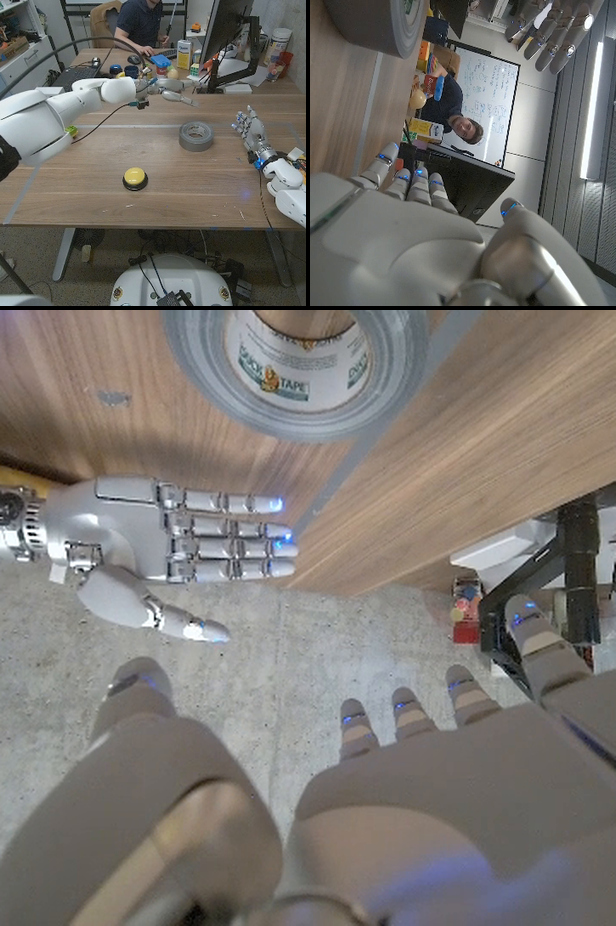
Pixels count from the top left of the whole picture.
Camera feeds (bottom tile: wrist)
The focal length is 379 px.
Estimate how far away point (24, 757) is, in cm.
66.6
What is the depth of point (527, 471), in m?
0.39
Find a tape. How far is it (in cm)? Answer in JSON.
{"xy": [298, 362], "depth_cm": 24.6}
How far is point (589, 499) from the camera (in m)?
0.47
